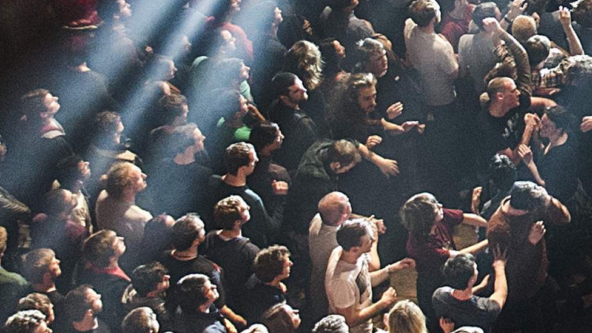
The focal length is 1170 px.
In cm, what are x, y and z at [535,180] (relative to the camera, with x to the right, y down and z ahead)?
(174, 10, 839)

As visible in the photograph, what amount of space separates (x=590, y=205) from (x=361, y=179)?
66.8 inches

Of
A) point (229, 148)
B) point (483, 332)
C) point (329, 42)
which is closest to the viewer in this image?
point (483, 332)

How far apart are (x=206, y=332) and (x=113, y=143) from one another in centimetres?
262

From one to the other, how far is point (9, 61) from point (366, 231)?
16.5ft

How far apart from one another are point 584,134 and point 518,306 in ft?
5.46

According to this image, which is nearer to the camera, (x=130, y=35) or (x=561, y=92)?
(x=561, y=92)

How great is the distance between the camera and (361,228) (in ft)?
23.9

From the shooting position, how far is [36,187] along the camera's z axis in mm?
8869

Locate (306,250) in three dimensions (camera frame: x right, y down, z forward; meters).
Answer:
(0.07, 0.60, 8.46)

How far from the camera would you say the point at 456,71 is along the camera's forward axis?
31.8 ft

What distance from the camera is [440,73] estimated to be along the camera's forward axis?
965 centimetres

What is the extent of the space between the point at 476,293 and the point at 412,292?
1640mm

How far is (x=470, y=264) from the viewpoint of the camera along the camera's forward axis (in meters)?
6.86

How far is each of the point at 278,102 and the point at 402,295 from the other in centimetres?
179

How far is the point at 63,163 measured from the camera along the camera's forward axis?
349 inches

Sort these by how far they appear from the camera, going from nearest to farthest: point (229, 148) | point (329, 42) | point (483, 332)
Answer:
1. point (483, 332)
2. point (229, 148)
3. point (329, 42)

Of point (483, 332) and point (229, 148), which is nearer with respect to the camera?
point (483, 332)

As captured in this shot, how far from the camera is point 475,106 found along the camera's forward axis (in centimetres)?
964

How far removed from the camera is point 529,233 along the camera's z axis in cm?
736

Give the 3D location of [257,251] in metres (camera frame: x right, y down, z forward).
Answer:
(-0.25, 0.55, 7.55)

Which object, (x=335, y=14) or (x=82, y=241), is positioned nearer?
(x=82, y=241)

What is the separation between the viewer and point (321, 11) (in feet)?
37.5
